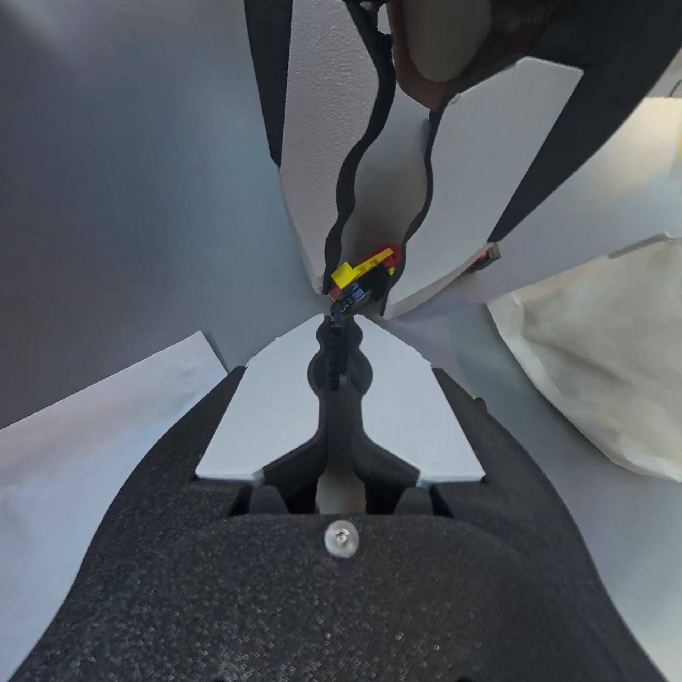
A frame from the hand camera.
the depth at pixel x=207, y=236?
0.150 metres
Which one is closer to the lens, pixel x=57, y=439 or pixel x=619, y=191, in this image?
pixel x=57, y=439
Depth comparison between pixel x=222, y=63 and pixel x=284, y=372: which is farther?
pixel x=222, y=63
How far are pixel x=178, y=466 and pixel x=207, y=236 from each other?
0.124 metres
